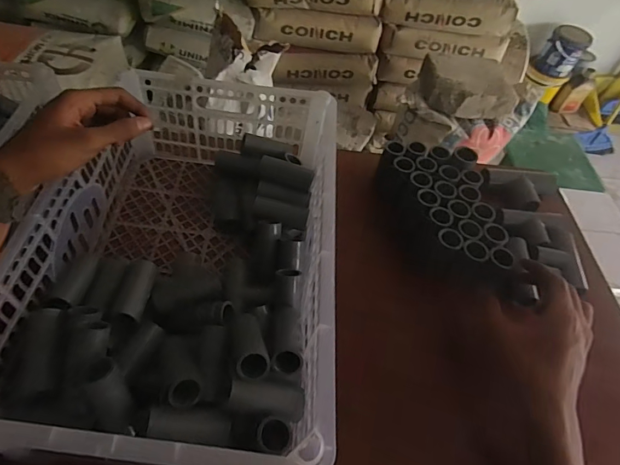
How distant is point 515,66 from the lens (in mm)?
1552

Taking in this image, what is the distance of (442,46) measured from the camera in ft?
4.299

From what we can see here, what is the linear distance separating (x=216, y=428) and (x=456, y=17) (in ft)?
4.292

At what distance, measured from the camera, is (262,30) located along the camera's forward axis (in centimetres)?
122.4

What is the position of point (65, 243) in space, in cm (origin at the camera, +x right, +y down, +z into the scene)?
(-24.8, 1.1, 39.7)

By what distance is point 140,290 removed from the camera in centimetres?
40.3

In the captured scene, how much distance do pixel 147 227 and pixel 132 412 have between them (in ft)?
0.762

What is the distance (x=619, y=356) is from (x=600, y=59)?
6.472 ft

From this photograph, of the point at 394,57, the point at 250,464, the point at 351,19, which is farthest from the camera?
the point at 394,57

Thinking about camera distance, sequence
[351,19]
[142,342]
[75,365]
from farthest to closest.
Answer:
[351,19]
[142,342]
[75,365]

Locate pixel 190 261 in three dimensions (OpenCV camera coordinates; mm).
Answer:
(-142, 33, 475)

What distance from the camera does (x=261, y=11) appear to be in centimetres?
119.0

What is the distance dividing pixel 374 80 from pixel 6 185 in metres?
1.296

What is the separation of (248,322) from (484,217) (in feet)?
1.046

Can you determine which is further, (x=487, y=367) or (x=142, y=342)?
(x=487, y=367)

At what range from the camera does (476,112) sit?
1.063 m

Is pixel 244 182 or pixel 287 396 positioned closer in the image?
pixel 287 396

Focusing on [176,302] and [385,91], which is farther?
[385,91]

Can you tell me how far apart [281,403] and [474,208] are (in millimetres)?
334

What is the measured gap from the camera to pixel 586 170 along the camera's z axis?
1.194 meters

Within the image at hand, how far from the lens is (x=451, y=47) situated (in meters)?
1.305

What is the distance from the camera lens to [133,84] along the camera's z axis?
18.96 inches

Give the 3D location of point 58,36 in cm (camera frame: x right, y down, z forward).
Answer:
(-71.9, -55.9, 105.8)
